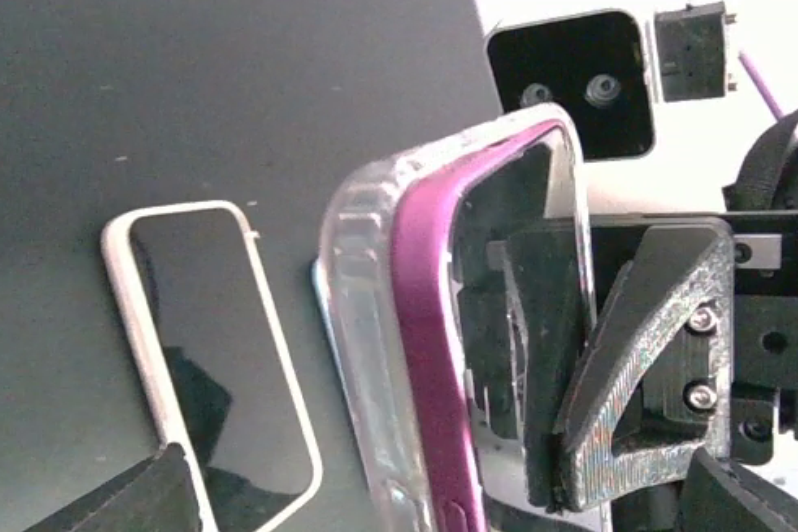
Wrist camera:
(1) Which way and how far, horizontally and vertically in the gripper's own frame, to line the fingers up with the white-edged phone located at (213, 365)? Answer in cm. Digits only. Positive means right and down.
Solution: [-10.0, 8.8]
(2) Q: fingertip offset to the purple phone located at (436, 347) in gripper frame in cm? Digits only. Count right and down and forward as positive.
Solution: [0.0, -3.2, -1.0]
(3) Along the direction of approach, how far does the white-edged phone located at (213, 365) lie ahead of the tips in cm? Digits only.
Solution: 16.3
